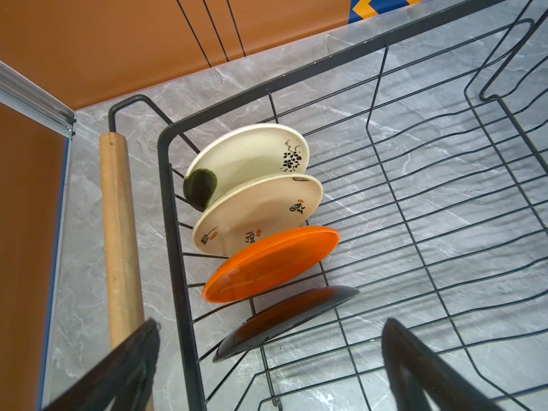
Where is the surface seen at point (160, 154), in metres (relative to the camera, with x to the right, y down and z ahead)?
(-0.109, -0.046, 0.218)

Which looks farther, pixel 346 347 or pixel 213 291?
pixel 346 347

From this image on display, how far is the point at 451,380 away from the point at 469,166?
339 mm

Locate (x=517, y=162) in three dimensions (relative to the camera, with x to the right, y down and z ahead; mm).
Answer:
(316, -53, 303)

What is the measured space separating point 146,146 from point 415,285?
0.468 m

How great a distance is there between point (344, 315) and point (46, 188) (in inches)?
22.83

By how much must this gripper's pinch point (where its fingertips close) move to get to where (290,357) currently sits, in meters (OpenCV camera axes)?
(0.022, 0.130, 0.199)

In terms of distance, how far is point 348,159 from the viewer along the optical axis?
1.127ft

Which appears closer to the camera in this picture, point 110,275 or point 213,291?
point 110,275

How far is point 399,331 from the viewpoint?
0.087 metres

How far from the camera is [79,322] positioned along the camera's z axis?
13.91 inches

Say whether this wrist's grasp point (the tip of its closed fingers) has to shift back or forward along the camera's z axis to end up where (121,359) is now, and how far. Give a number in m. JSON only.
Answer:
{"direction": "back", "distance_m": 0.024}

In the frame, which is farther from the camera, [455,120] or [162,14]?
[162,14]

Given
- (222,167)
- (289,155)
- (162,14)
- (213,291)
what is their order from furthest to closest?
(162,14) > (289,155) > (222,167) > (213,291)

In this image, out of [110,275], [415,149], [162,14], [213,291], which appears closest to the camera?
[110,275]

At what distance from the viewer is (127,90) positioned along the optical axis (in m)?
0.472

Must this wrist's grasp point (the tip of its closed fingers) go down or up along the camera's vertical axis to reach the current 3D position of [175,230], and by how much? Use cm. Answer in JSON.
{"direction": "up", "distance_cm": 2.9}

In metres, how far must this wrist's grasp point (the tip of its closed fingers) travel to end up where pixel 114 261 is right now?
0.114

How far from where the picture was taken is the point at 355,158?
0.342 meters

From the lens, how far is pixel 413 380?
0.081 meters

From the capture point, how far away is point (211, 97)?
417mm

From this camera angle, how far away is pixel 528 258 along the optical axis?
0.277 metres

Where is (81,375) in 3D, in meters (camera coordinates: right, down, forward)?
(-0.280, 0.231, 0.334)

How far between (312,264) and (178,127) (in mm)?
213

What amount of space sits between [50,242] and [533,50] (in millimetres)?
854

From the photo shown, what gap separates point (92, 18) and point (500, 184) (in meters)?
0.624

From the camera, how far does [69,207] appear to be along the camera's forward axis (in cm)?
41.0
